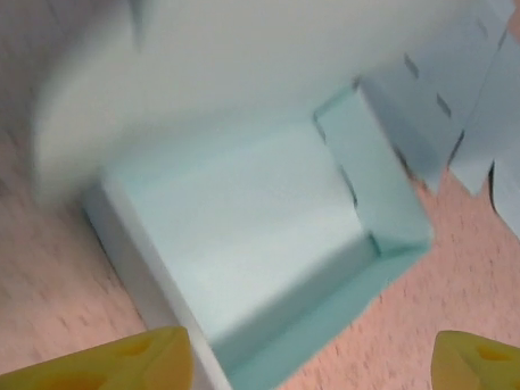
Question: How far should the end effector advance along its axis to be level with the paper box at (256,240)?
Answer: About 13 centimetres along the axis.

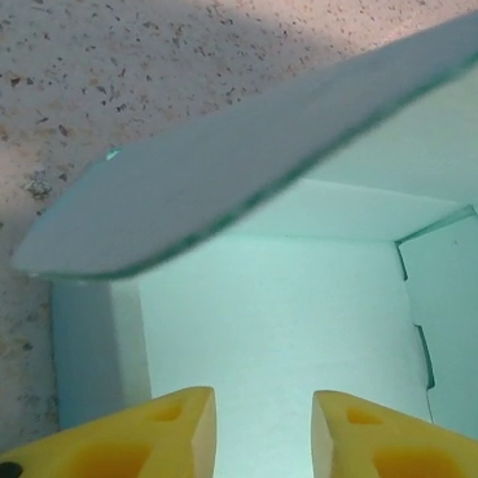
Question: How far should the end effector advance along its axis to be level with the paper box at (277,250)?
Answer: About 9 centimetres along the axis.

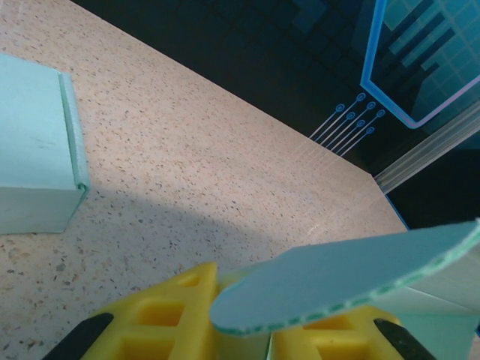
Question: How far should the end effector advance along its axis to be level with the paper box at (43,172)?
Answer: About 6 centimetres along the axis.

